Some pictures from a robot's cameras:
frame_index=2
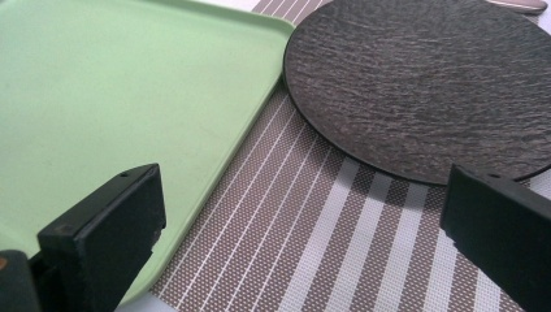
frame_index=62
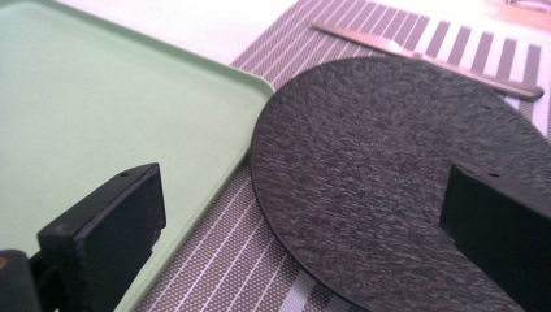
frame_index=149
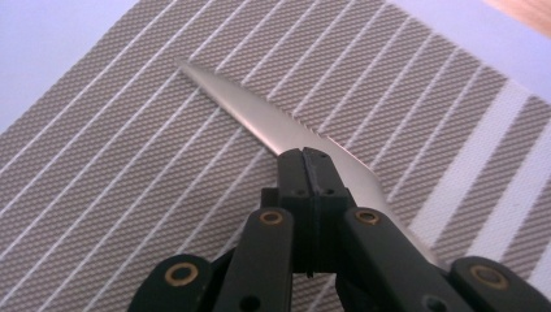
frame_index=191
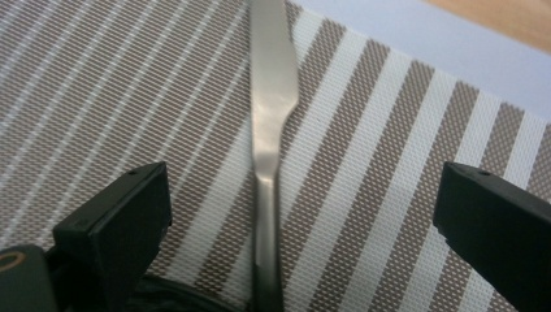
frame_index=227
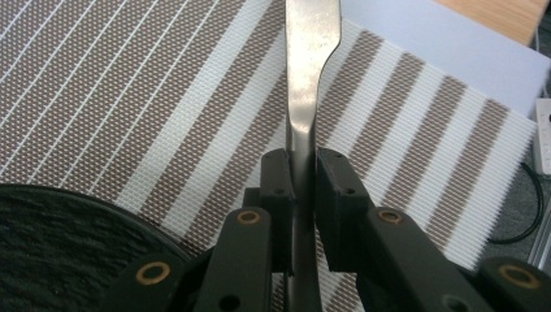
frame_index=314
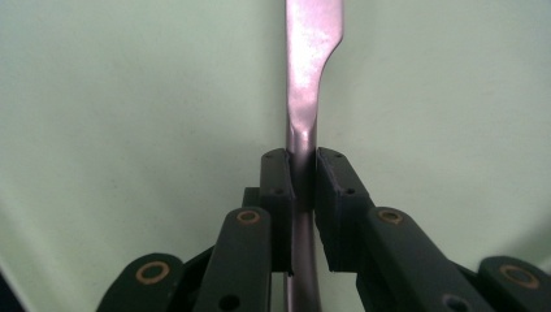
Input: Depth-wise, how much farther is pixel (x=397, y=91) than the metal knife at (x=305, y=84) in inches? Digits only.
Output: 0.9
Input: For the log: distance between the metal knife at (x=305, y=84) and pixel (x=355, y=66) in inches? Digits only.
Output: 1.5
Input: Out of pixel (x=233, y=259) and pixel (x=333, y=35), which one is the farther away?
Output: pixel (x=333, y=35)
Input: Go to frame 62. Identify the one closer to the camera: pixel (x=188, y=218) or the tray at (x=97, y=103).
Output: pixel (x=188, y=218)
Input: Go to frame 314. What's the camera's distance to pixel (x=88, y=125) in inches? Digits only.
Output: 5.3
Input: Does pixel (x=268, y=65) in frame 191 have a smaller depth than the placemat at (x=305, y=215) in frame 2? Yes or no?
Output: Yes
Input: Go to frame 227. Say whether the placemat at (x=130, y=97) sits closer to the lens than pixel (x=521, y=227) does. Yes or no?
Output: Yes
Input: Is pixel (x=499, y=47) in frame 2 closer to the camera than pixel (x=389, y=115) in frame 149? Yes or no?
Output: No
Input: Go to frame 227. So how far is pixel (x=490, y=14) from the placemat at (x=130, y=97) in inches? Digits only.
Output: 7.1
